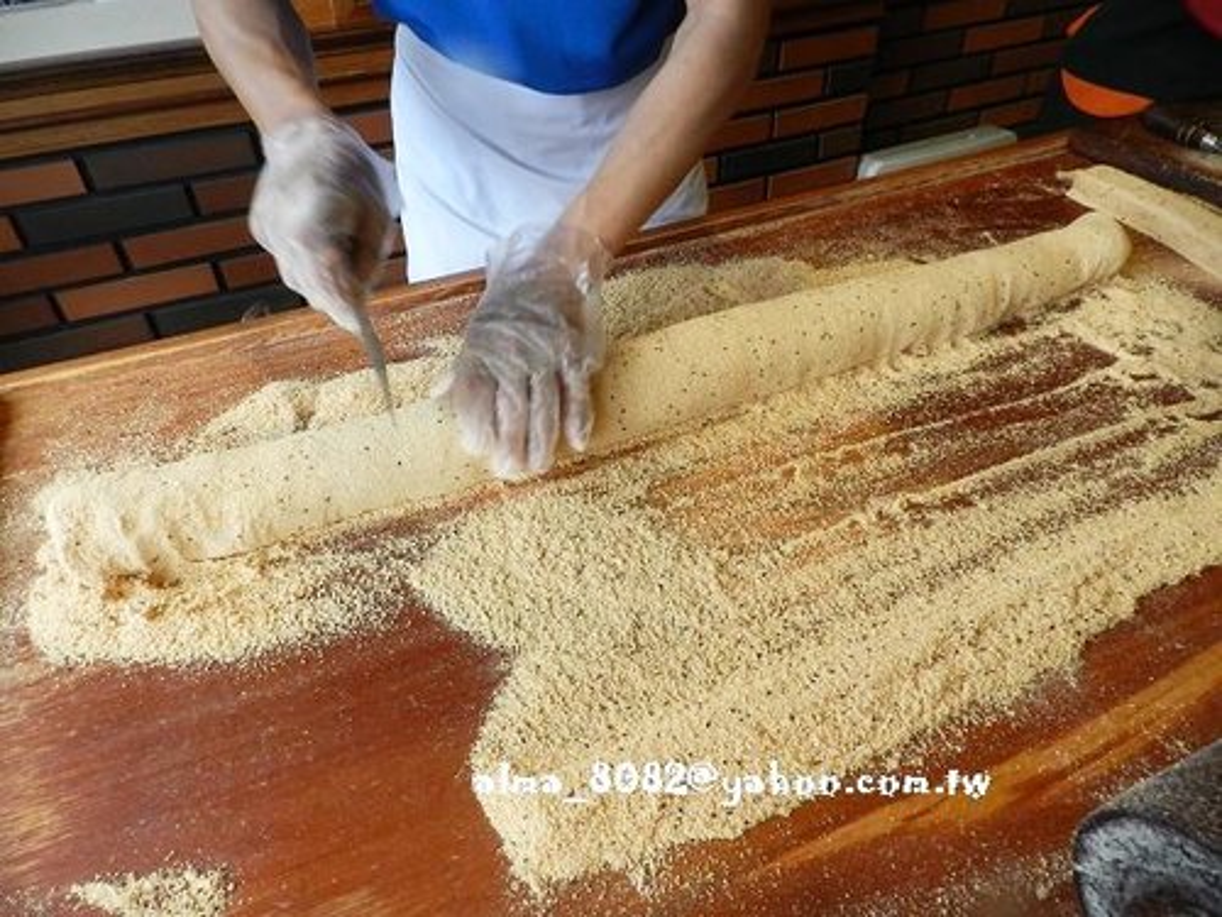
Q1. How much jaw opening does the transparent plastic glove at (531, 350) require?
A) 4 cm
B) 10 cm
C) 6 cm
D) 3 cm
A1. B)

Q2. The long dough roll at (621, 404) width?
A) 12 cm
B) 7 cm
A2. B)

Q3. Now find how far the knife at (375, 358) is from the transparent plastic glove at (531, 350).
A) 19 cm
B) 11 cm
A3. B)

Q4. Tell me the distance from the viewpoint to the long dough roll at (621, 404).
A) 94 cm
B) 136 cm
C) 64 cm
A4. A)

